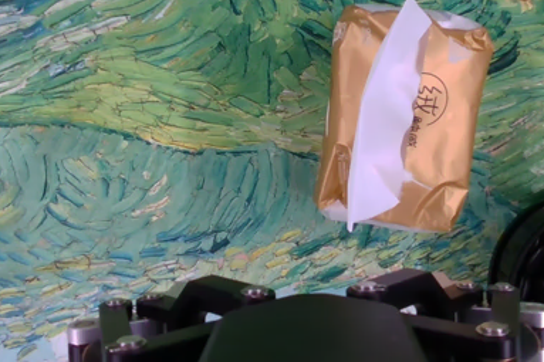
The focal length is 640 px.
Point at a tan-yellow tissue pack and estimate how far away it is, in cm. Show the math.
Position in the image: (412, 54)
Edges: (391, 225), (417, 5)
Size in the image = √((417 - 391)² + (225 - 5)²) = 222 px
Physical size ≈ 13.3 cm
Distance = focal length · physical size / size in the image = 640 · 13.3 / 222 = 38.3 cm
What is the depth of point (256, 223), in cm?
44.1
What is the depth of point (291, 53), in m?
0.44
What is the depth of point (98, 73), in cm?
43.6
